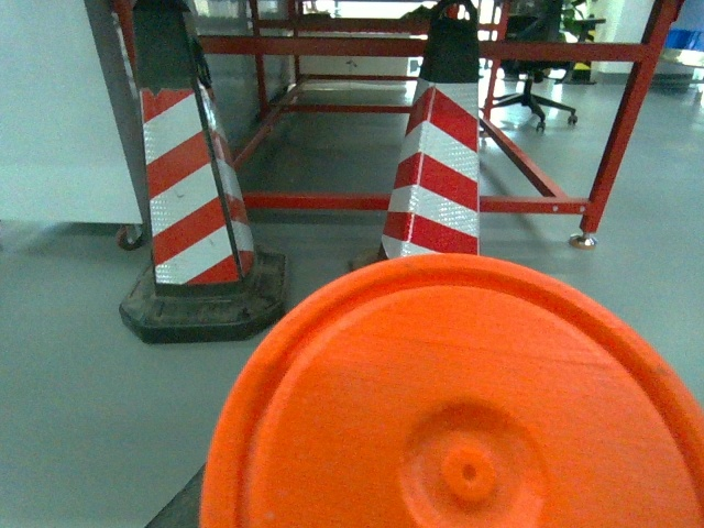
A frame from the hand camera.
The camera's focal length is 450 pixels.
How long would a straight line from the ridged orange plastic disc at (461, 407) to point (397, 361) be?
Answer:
13 mm.
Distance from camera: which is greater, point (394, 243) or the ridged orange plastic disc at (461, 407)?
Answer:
Point (394, 243).
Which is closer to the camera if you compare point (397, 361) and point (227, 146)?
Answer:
Point (397, 361).
